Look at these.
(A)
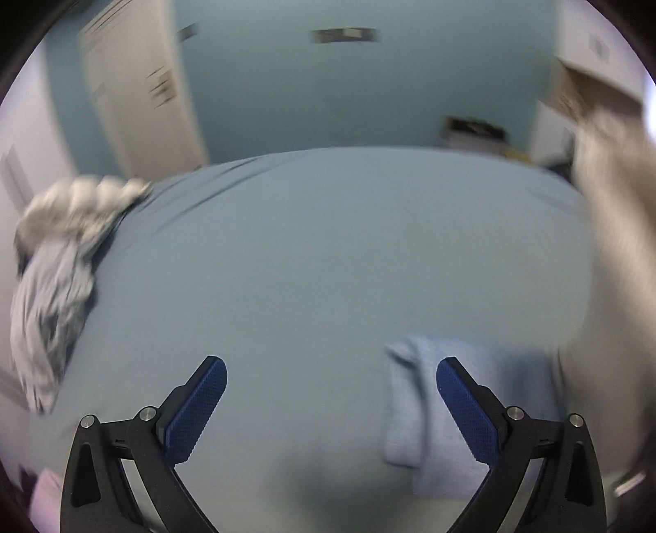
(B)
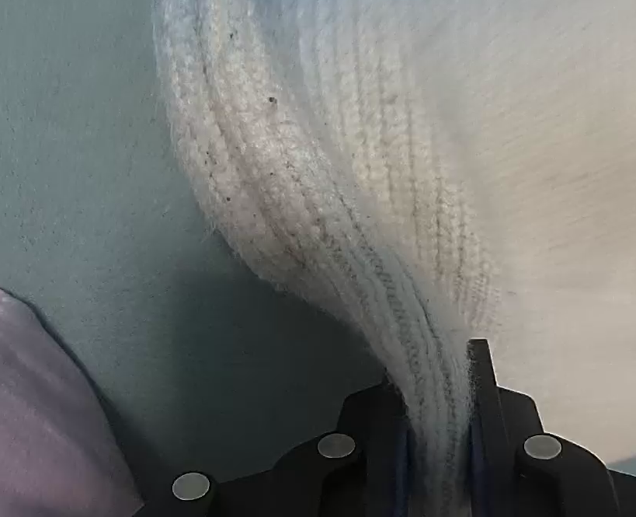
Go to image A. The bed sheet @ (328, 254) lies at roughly 0.444 m from the camera.
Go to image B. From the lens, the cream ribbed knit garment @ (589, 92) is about 0.136 m away.
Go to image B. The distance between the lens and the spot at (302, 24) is 0.130 m.
